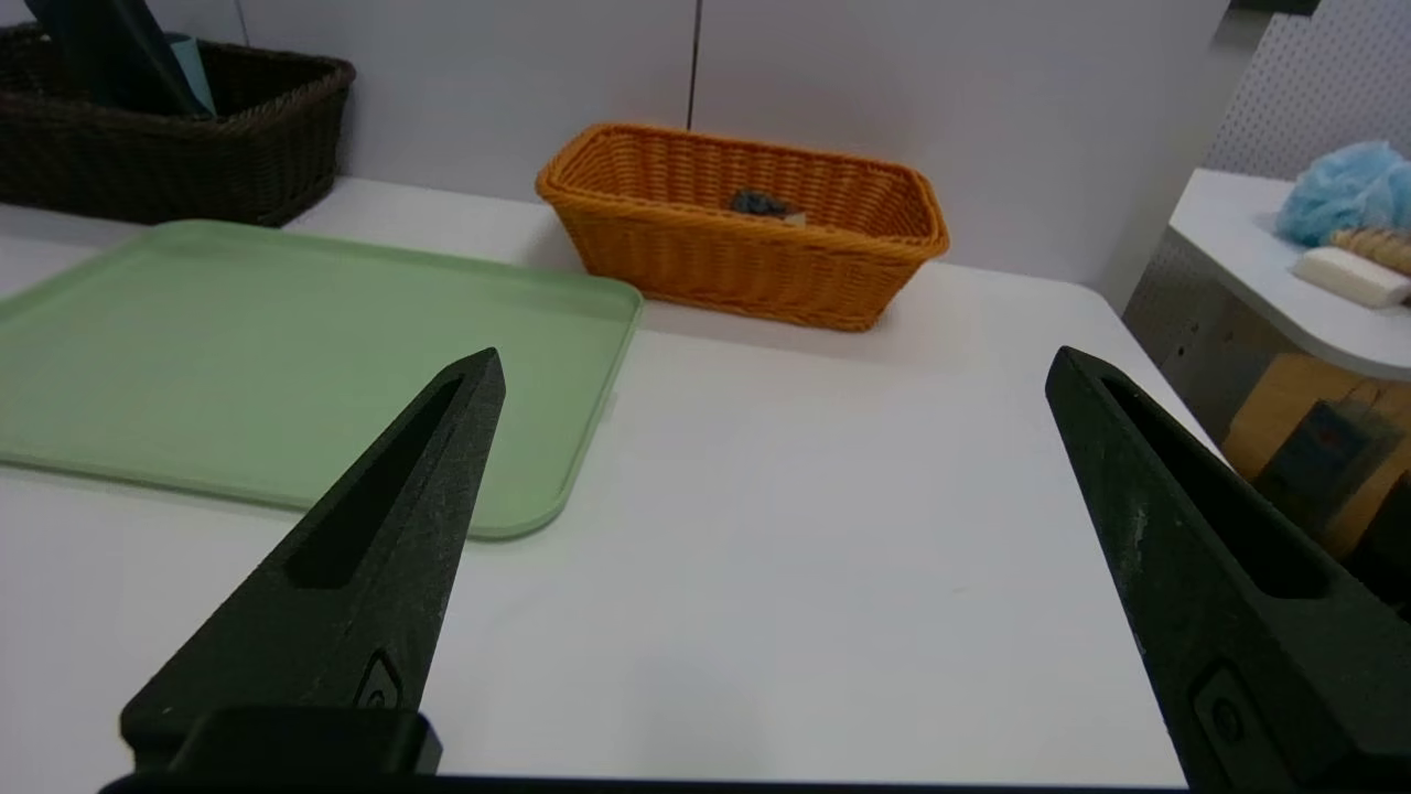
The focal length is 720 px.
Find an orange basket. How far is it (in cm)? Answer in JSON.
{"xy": [800, 266], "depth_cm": 49.9}
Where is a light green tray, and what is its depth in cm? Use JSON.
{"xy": [223, 354], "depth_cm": 42.9}
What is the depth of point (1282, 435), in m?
1.584
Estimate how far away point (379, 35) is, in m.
0.619
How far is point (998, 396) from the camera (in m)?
0.496
